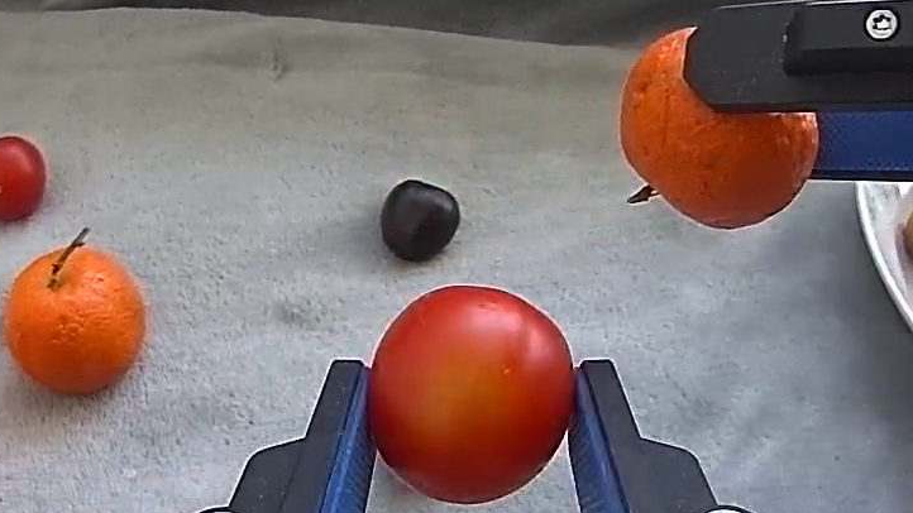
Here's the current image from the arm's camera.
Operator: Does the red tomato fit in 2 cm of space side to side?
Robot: No.
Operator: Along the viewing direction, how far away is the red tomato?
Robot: 10.6 cm.
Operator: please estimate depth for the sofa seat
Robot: 27.1 cm.
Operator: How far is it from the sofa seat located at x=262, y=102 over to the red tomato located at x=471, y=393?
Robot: 19.0 cm.
